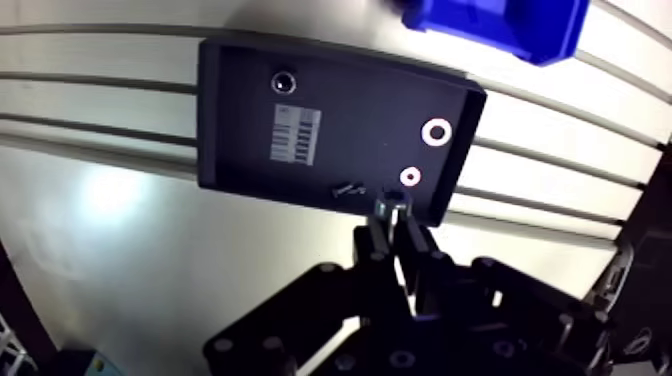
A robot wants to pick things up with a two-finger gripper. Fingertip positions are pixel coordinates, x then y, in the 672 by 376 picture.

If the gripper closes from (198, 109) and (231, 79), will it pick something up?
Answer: No

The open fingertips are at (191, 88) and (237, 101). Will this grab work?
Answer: Yes

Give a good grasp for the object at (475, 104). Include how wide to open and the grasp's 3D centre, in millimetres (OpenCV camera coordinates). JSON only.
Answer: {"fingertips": [[328, 216], [331, 168]], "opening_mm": 50, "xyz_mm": [7, 2, 330]}

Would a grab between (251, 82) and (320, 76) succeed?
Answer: Yes

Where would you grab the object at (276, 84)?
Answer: [[262, 68], [309, 90]]

